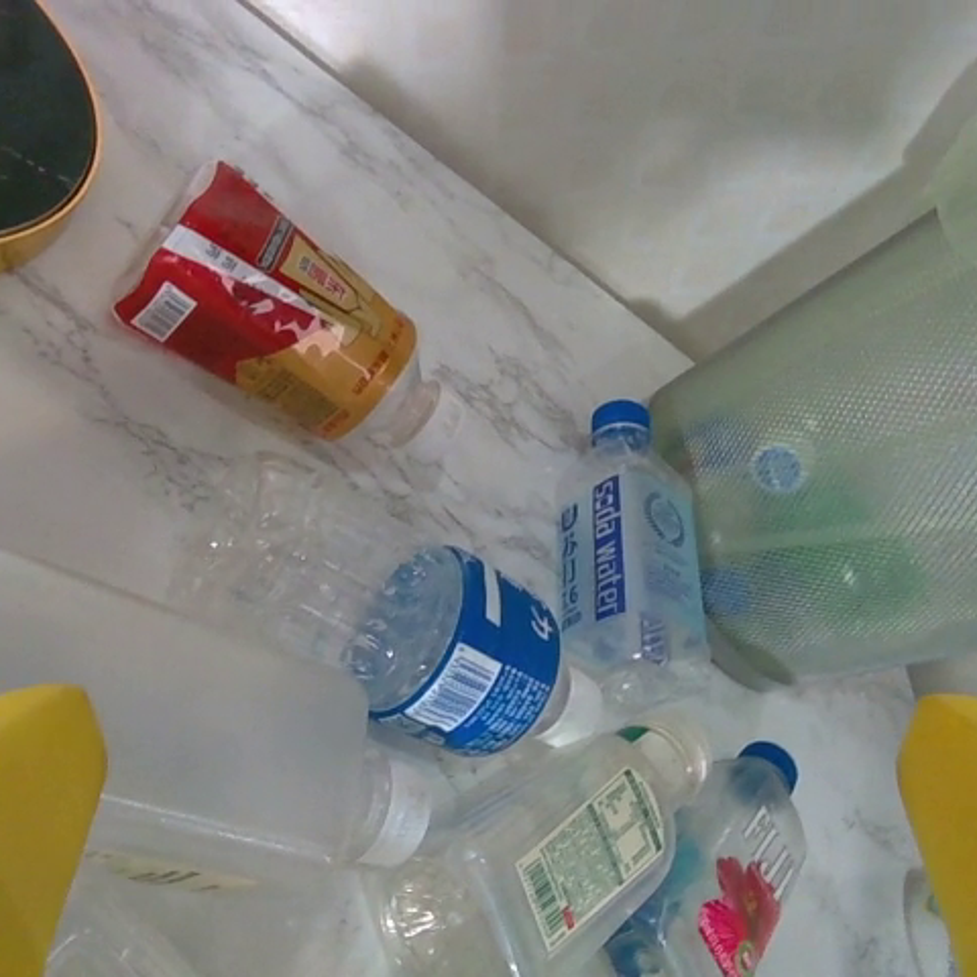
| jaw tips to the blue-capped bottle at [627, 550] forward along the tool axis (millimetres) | 232 |
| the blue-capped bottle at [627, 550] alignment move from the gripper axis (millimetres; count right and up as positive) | 56, -131 |
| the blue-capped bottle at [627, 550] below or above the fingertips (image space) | above |
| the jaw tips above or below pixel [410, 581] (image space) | below |
